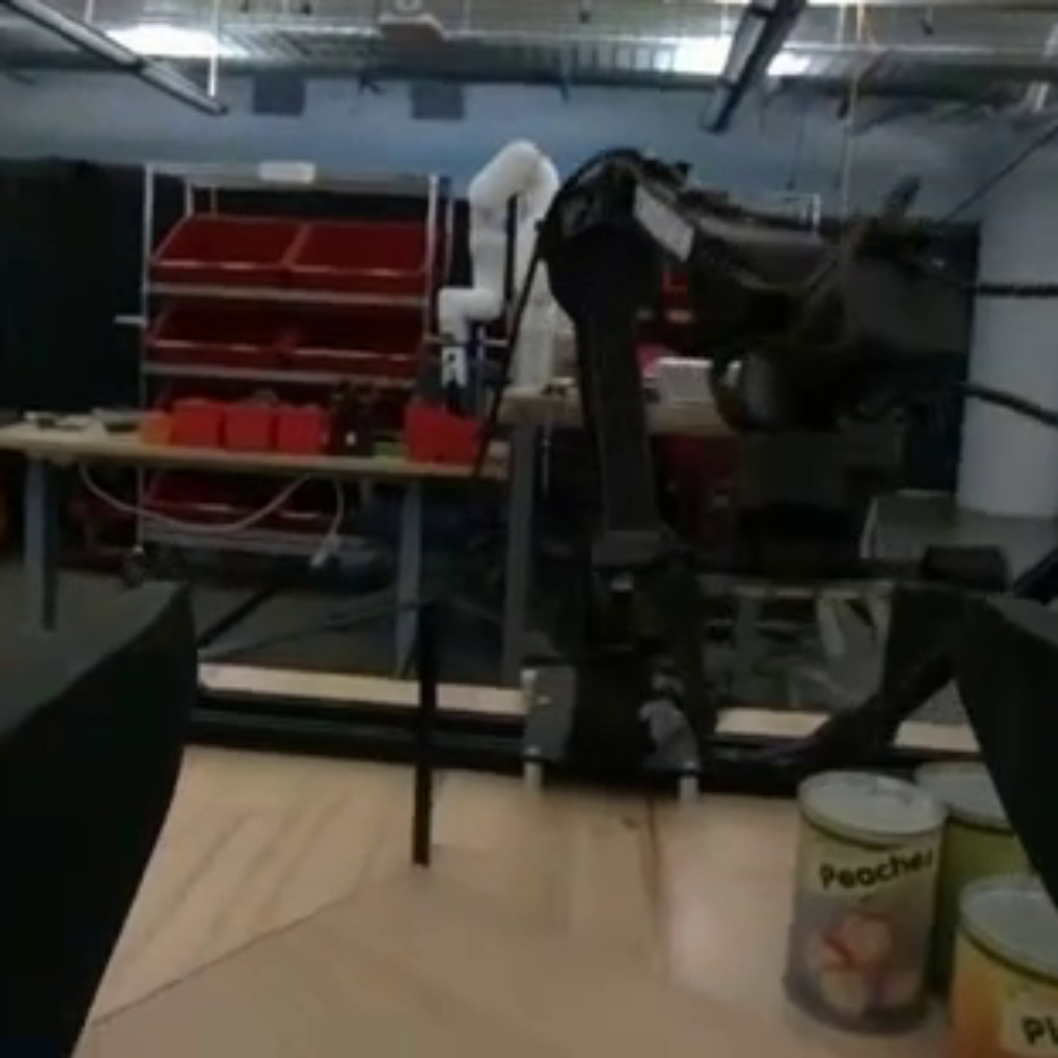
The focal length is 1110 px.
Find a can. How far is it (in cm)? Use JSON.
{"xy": [872, 821], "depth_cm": 51.2}
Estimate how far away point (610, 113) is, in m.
5.54
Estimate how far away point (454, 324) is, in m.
2.94
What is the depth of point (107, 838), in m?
0.09
